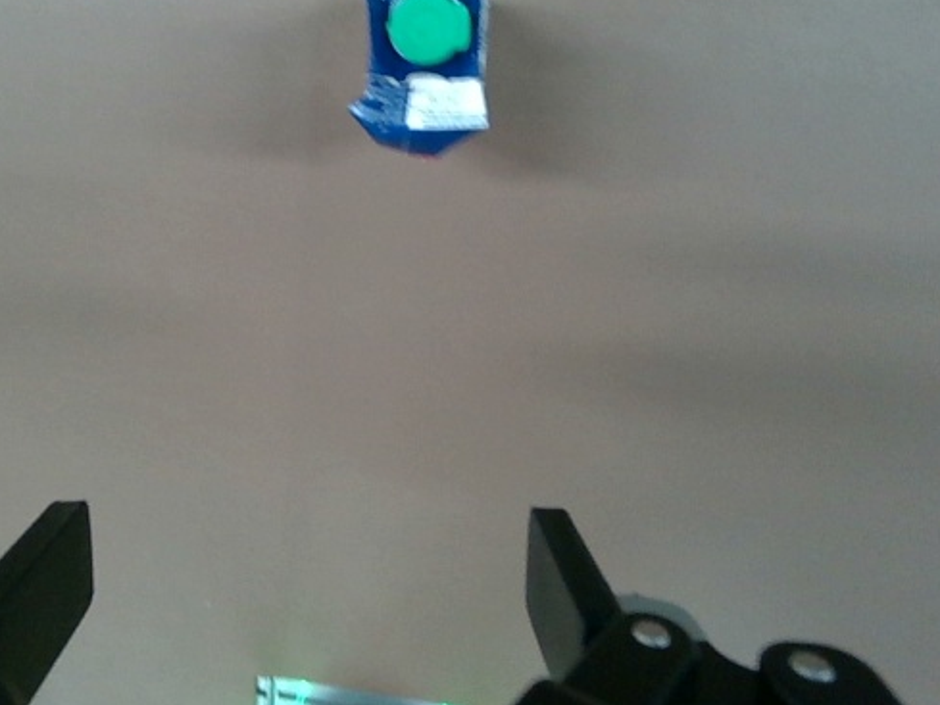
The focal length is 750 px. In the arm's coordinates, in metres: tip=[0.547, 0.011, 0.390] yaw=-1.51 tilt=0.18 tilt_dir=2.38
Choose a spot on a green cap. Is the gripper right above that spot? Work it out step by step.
Green cap: at (427, 25)
Spot straight below the gripper: (417, 209)
Gap right in the image ≈ 0.015 m
Gap up in the image ≈ 0.116 m
Image right, in the arm's axes = (cos(yaw), sin(yaw)) = (cos(-1.51), sin(-1.51)) = (0.061, -0.998)
Image up, in the arm's axes = (-sin(yaw), cos(yaw)) = (0.998, 0.061)
Move = gap right × image right + gap up × image up = 0.015 × (0.061, -0.998) + 0.116 × (0.998, 0.061) = (0.117, -0.008) m
Goal = tip + move = (0.547, 0.011) + (0.117, -0.008) = (0.664, 0.003) m
Distance to move = √(0.117² + (-0.008)²) = 0.117 m
Lined up (within 0.02 m)? 0.117 ≥ 0.02, so no
